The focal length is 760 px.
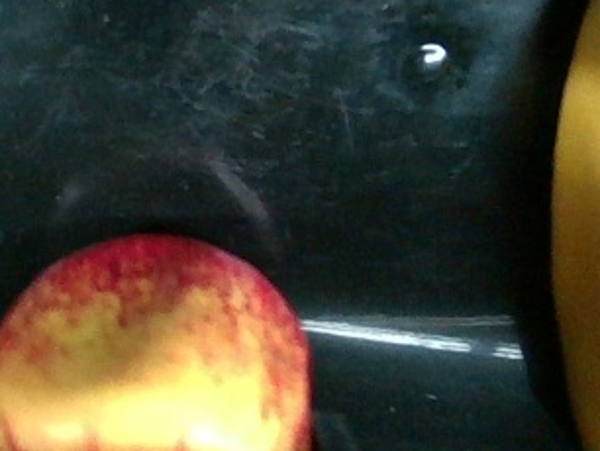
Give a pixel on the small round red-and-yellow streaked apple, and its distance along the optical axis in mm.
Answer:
(136, 438), 118 mm

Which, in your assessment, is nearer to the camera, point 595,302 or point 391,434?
point 595,302

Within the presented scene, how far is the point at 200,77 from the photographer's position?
0.159 m

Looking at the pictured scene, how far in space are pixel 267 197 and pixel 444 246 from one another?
0.141ft

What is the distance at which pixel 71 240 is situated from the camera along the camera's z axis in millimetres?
170

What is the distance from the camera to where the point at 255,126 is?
0.542ft

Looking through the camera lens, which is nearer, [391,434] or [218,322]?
[218,322]

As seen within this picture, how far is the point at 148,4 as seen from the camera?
0.498 ft

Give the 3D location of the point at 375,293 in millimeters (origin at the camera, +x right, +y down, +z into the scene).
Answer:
(17, 16, 185)

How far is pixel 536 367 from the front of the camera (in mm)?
199

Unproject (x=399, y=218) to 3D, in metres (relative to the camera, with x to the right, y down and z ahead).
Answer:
(0.022, -0.002, 0.179)

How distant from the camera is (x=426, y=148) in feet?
0.567

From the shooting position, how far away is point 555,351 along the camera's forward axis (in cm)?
19.8

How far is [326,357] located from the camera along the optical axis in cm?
19.0

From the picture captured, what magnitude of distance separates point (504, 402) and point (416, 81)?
0.087 meters

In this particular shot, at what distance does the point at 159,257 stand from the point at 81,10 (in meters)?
0.054

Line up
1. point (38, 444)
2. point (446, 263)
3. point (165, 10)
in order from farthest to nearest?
point (446, 263), point (165, 10), point (38, 444)

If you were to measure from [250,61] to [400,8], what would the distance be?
3.3cm
